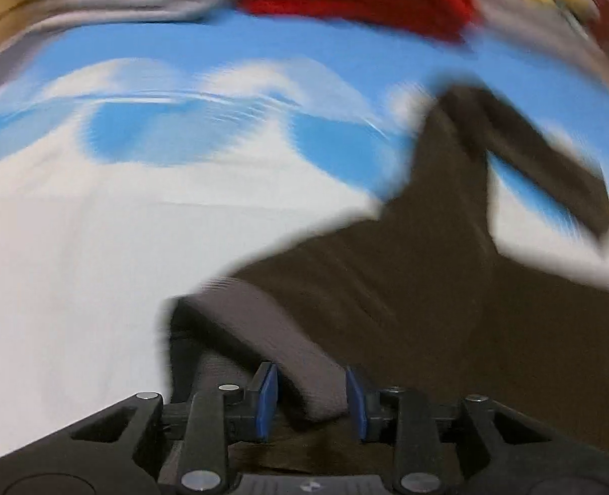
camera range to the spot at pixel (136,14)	68.5 centimetres.
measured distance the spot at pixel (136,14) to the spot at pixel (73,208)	59.8 centimetres.
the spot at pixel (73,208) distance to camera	37.4 centimetres.
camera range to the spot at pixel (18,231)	34.5 centimetres.
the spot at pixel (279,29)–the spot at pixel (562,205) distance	65.5 centimetres.
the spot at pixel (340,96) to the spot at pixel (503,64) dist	60.6 centimetres.
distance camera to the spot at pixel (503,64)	83.1 centimetres.
